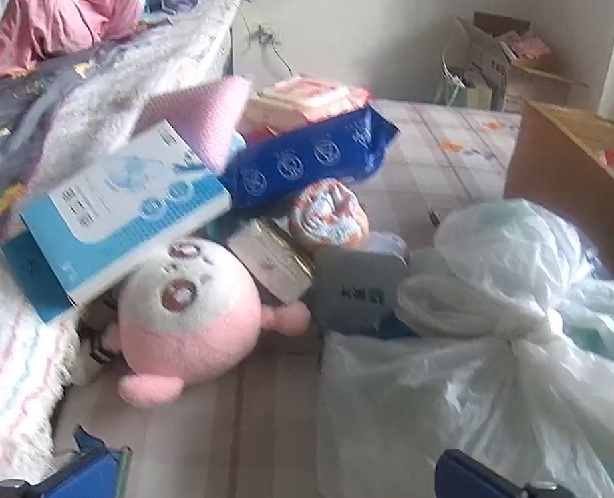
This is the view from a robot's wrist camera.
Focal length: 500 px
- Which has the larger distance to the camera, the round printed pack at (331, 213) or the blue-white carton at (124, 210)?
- The round printed pack
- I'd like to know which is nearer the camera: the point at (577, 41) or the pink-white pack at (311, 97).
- The pink-white pack at (311, 97)
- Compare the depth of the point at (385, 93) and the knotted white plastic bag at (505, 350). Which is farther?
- The point at (385, 93)
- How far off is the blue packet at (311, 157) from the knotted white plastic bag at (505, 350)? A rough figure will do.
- Approximately 18 centimeters
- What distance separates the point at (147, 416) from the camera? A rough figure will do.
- Approximately 28 centimeters
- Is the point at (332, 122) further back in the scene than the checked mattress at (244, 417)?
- Yep
